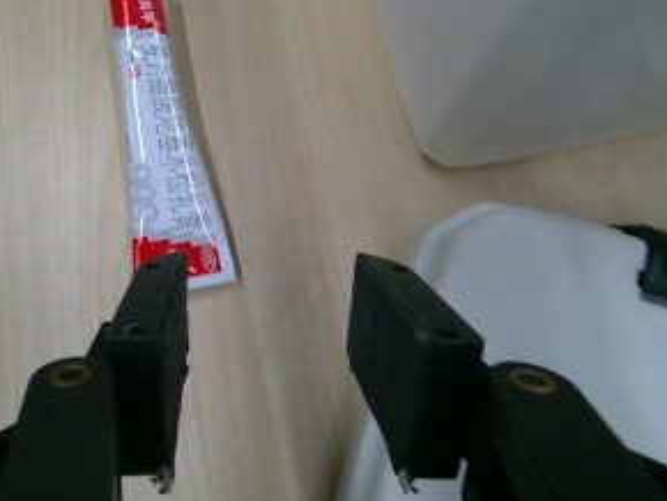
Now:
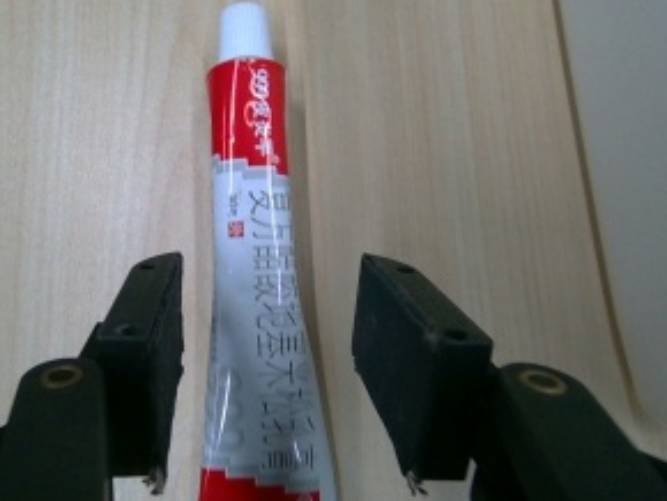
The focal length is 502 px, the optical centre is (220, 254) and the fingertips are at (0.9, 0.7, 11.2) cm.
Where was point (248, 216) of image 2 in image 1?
[142, 62]
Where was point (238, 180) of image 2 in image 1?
[132, 40]
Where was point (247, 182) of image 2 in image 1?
[139, 40]
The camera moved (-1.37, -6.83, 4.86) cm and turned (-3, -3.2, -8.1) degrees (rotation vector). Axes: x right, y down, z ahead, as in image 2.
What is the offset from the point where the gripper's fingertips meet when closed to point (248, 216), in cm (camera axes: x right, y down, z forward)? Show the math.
Match in image 1: (142, 62)
Lens distortion: small
Corrected for the turn = (142, 62) rotated by (3, 3.2, 8.1) degrees = (199, 25)
Parallax in y = 25 - 216 = -191 px
Pixels from centre = 25 - 254 = -229 px
Depth = (focal length × move down - pixels from centre × move ahead) / parallax = (502 × (-6.83) - (-229) × 4.86) / (-191) = (-3428.66 - (-1112.94)) / (-191) = -2315.72 / (-191) = 12.1 cm
Right of the camera = (x - centre x) × depth / focal length = (248 - 220) × 12.1 / 502 = 0.7 cm
Down from the camera = (y - centre y) × depth / focal length = (216 - 254) × 12.1 / 502 = -0.9 cm
Offset = (right, down, depth) - fingertips = (0.7, -0.9, 12.1) - (0.9, 0.7, 11.2) = (-0.2, -1.6, 0.9) cm
Is that point where the fingertips would close? maybe
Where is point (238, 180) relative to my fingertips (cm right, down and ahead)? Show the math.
Match in image 1: (132, 40)
Lens distortion: small
Corrected for the turn = (132, 40) rotated by (3, 3.2, 8.1) degrees = (192, 1)
Parallax in y = 1 - 180 = -179 px
Pixels from centre = 1 - 254 = -253 px
Depth = (focal length × move down - pixels from centre × move ahead) / parallax = (502 × (-6.83) - (-253) × 4.86) / (-179) = (-3428.66 - (-1229.58)) / (-179) = -2199.08 / (-179) = 12.3 cm
Right of the camera = (x - centre x) × depth / focal length = (238 - 220) × 12.3 / 502 = 0.4 cm
Down from the camera = (y - centre y) × depth / focal length = (180 - 254) × 12.3 / 502 = -1.8 cm
Offset = (right, down, depth) - fingertips = (0.4, -1.8, 12.3) - (0.9, 0.7, 11.2) = (-0.5, -2.5, 1.1) cm
Is that point where the fingertips would close? no
